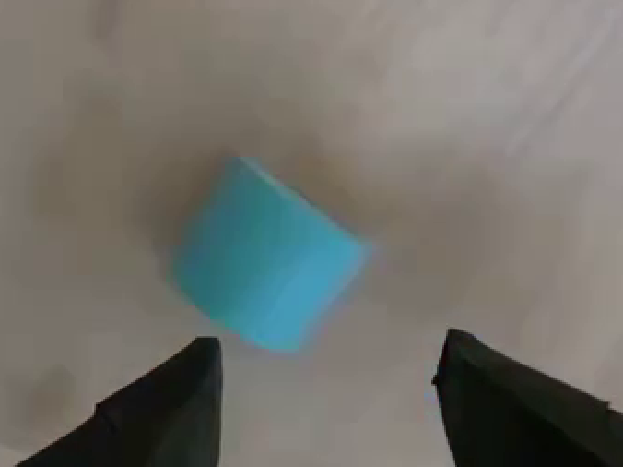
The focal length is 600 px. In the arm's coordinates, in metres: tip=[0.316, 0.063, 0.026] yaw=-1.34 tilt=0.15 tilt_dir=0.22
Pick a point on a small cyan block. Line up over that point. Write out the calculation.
Small cyan block: pixel (266, 283)
Going straight down, the gripper lands at: (322, 322)
Error right in the picture ≈ -0.012 m
Error up in the picture ≈ 0.011 m
Picture right, in the arm's axes = (cos(yaw), sin(yaw)) = (cos(-1.34), sin(-1.34)) = (0.229, -0.973)
Picture up, in the arm's axes = (-sin(yaw), cos(yaw)) = (0.973, 0.229)
Move = error right × picture right + error up × picture up = -0.012 × (0.229, -0.973) + 0.011 × (0.973, 0.229) = (0.008, 0.014) m
Target = tip + move = (0.316, 0.063) + (0.008, 0.014) = (0.324, 0.077) m
Distance to move = √(0.008² + 0.014²) = 0.016 m
Lined up before the move (within 0.02 m)? 0.016 < 0.02, so yes
